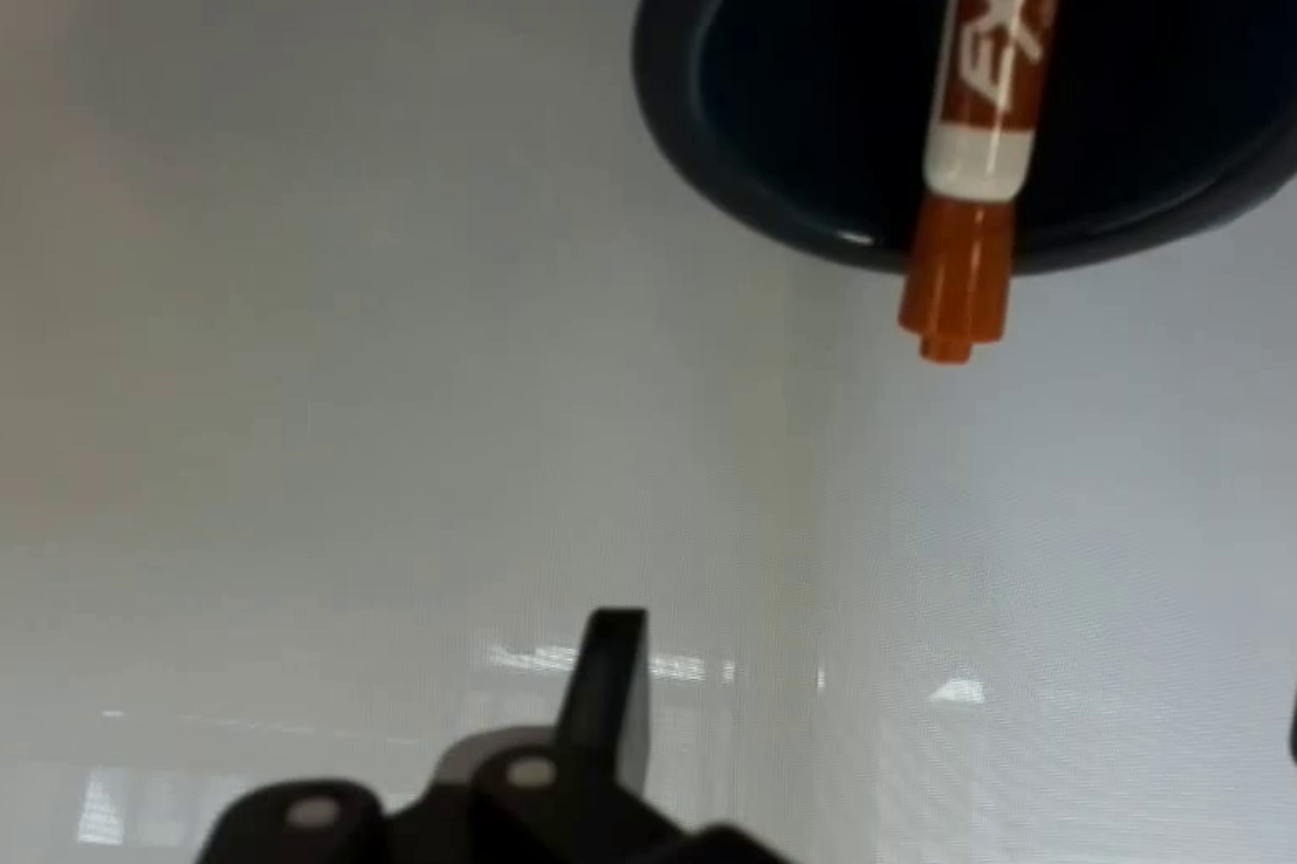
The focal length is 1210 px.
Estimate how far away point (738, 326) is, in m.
0.957
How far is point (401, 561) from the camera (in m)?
0.878
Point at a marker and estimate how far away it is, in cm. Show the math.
Position in the image: (963, 303)
Opposite edges: (931, 129), (1032, 146)
Apparent span = sqrt((1032 - 931)^2 + (146 - 129)^2) = 102 px
True span ≈ 1.6 cm
Distance from the camera = focal length * true span / apparent span = 1210 * 1.6 / 102 = 19.0 cm
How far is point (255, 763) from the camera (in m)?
0.836
